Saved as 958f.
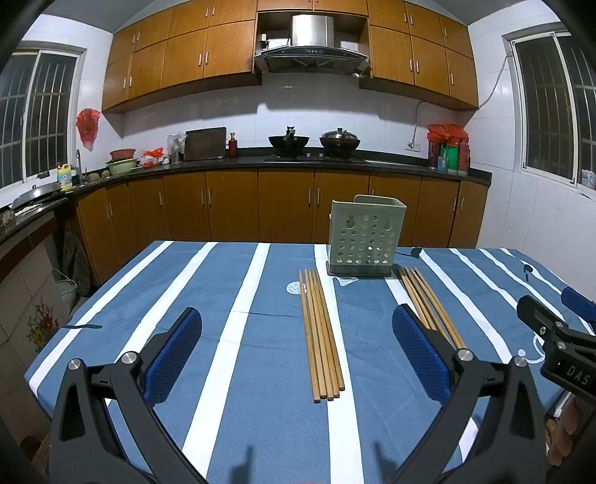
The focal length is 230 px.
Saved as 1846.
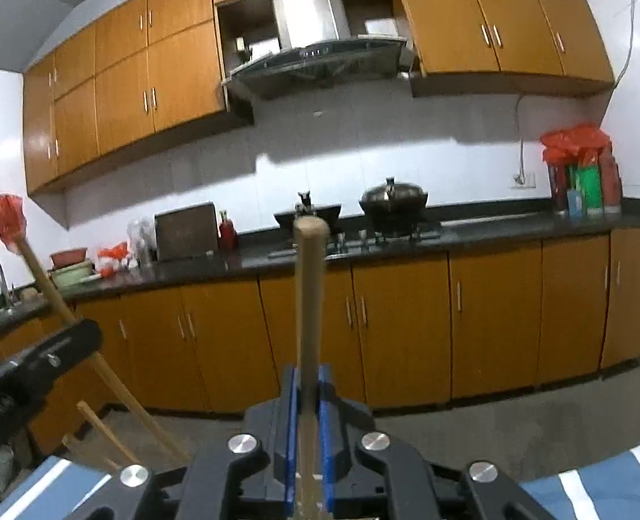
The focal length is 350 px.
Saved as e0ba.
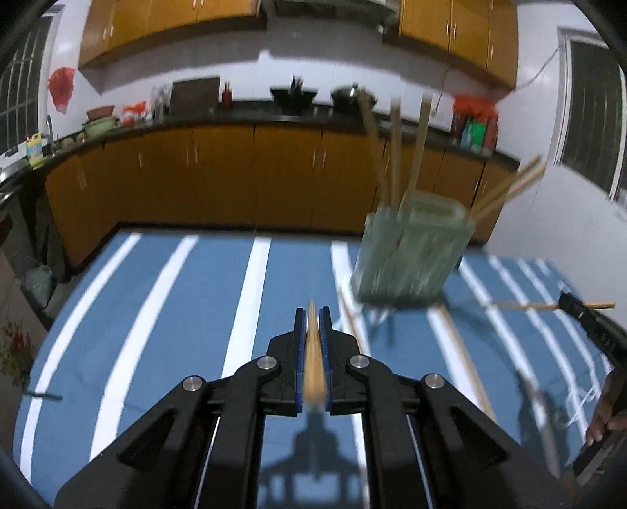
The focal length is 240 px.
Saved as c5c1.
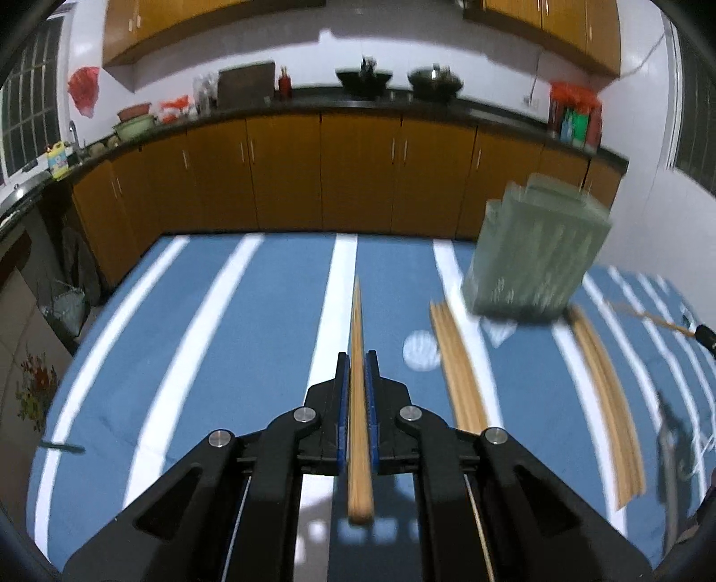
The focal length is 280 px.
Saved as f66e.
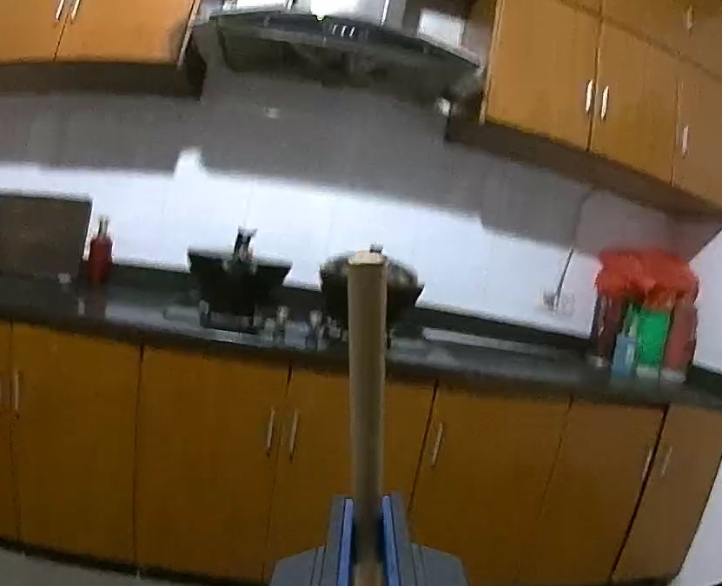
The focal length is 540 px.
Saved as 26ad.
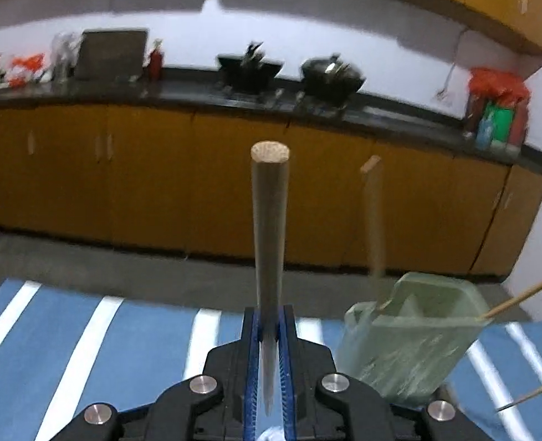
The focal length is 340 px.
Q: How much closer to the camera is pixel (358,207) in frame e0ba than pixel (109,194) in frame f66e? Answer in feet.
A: 0.7 ft
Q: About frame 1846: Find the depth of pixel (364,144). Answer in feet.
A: approx. 5.9 ft
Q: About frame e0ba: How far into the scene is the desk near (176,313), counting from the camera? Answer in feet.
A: approx. 0.9 ft
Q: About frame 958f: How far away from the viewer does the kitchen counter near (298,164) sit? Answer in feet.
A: approx. 4.7 ft
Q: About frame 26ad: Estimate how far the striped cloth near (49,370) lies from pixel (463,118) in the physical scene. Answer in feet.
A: approx. 7.5 ft
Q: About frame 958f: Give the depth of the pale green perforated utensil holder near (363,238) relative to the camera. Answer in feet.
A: approx. 1.3 ft
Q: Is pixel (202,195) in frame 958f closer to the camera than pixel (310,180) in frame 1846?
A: yes
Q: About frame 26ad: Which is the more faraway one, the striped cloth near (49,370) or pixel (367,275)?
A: pixel (367,275)
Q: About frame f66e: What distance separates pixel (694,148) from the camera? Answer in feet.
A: approx. 5.4 ft
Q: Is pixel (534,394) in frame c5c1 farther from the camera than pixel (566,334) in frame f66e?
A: no
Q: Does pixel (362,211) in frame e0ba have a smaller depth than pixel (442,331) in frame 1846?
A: no
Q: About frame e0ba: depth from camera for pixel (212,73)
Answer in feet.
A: approx. 4.4 ft
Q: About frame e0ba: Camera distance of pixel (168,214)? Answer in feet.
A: approx. 4.7 ft
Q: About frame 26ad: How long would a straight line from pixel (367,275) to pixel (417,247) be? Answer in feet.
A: approx. 1.0 ft
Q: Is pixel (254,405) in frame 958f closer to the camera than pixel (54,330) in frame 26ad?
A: yes
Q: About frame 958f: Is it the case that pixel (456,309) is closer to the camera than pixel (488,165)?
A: yes
